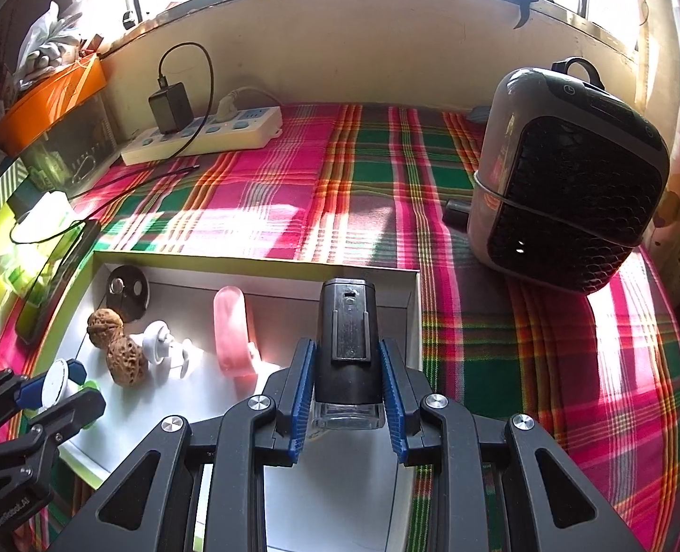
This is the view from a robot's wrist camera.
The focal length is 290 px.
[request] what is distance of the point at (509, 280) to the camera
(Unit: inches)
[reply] 6.8
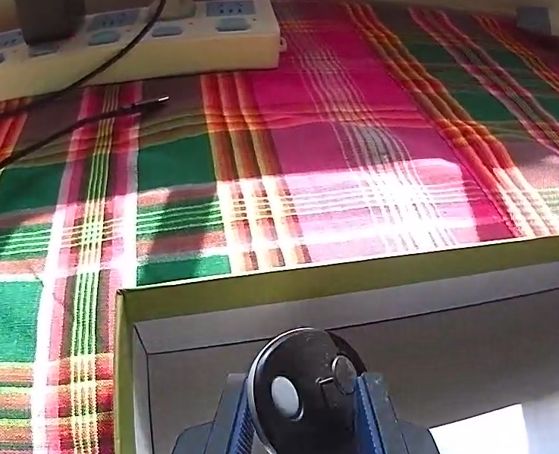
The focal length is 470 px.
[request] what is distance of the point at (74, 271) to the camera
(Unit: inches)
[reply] 6.7
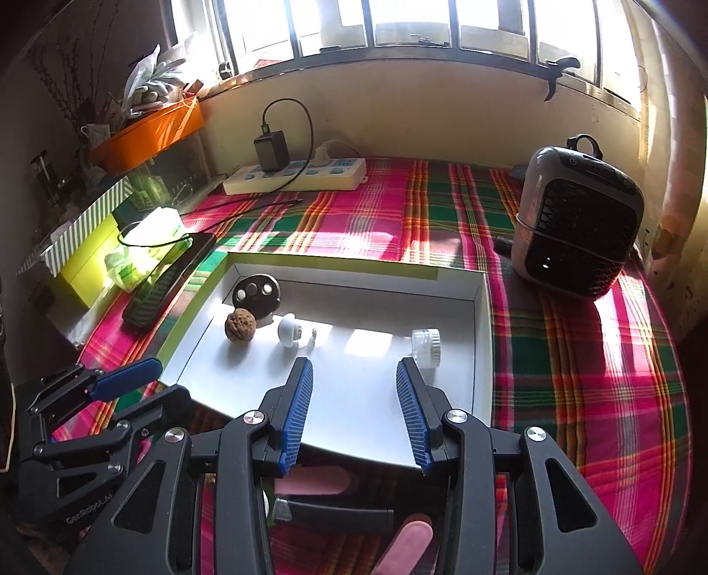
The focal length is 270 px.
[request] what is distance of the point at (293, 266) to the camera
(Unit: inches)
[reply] 9.6
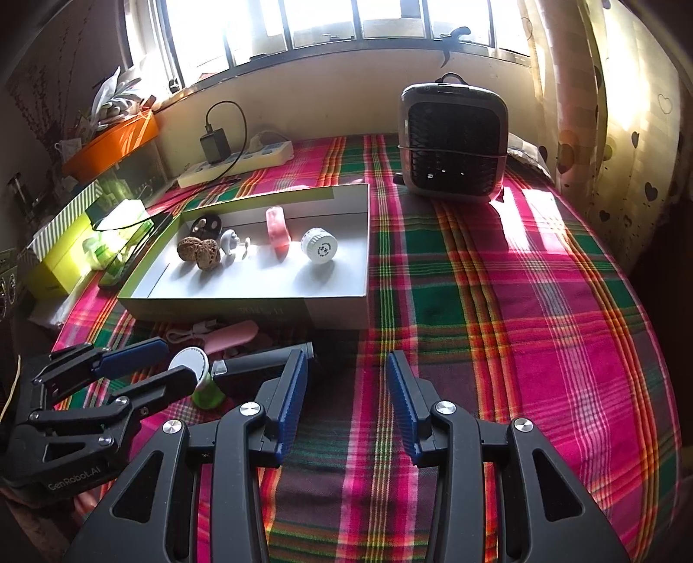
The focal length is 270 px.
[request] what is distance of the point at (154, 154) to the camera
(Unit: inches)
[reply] 18.7
